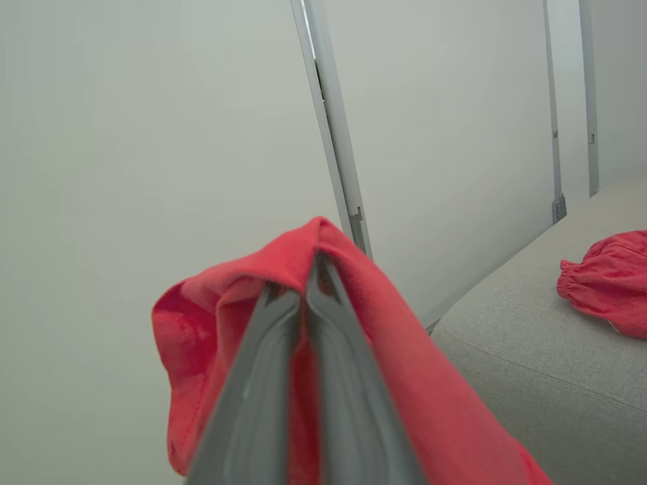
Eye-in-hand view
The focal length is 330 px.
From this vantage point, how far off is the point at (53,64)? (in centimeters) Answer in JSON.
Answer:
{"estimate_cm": 42.4}
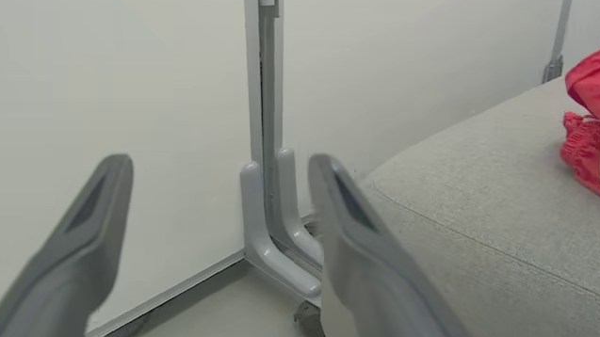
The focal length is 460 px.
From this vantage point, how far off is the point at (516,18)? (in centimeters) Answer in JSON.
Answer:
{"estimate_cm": 125.4}
